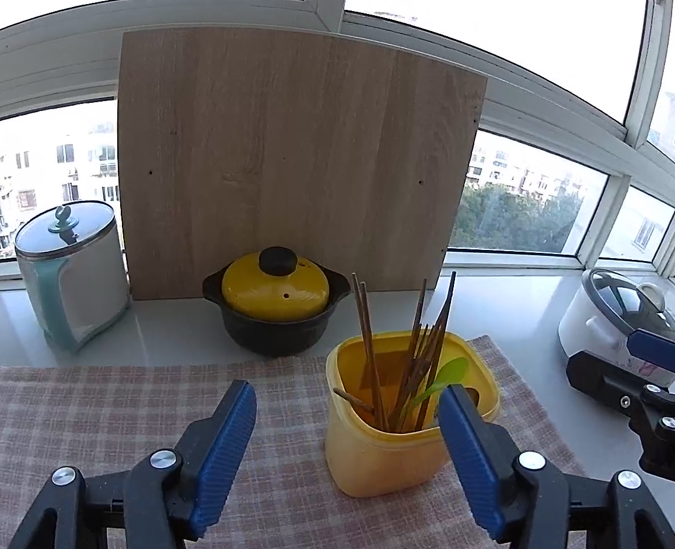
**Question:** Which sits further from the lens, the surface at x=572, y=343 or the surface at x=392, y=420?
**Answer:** the surface at x=572, y=343

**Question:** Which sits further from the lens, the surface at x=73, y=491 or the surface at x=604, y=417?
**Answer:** the surface at x=604, y=417

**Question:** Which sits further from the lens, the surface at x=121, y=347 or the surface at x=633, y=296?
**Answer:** the surface at x=633, y=296

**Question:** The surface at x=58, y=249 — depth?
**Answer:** 34.6 centimeters

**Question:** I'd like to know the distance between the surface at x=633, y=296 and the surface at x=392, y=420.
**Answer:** 53.5 centimeters

